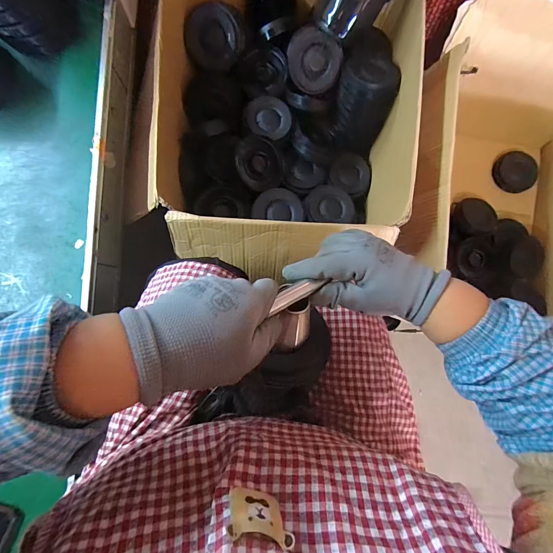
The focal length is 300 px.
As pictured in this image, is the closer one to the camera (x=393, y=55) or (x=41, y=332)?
(x=41, y=332)

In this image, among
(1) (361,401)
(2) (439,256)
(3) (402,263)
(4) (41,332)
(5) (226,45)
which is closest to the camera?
(4) (41,332)

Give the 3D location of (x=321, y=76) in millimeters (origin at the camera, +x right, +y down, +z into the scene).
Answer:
(104, -462, 693)

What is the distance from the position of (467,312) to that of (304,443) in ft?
0.63

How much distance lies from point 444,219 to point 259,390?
1.534ft

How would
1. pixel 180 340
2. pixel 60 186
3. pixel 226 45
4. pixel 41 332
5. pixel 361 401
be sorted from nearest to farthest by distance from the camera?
1. pixel 41 332
2. pixel 180 340
3. pixel 361 401
4. pixel 60 186
5. pixel 226 45

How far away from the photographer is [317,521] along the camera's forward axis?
0.20 meters

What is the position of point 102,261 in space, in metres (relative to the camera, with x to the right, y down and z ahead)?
(-0.331, -0.028, 0.568)

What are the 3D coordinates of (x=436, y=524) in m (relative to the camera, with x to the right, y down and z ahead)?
(0.105, 0.162, 0.195)

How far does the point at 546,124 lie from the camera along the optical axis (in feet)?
2.73

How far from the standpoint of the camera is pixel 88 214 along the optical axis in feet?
1.56

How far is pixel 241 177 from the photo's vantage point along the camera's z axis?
2.297 feet

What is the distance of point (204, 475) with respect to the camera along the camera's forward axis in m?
0.24

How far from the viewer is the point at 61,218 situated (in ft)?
1.56

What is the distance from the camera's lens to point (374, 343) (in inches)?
15.67

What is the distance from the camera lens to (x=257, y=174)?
0.71 m

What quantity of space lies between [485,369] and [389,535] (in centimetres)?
14.9

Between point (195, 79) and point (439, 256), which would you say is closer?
point (439, 256)

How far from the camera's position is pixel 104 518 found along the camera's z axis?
0.20 metres

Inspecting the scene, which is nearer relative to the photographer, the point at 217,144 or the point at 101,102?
the point at 101,102

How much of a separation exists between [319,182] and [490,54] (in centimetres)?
54.2

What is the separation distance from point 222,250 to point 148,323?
1.284 feet

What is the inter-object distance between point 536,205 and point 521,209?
0.06 m
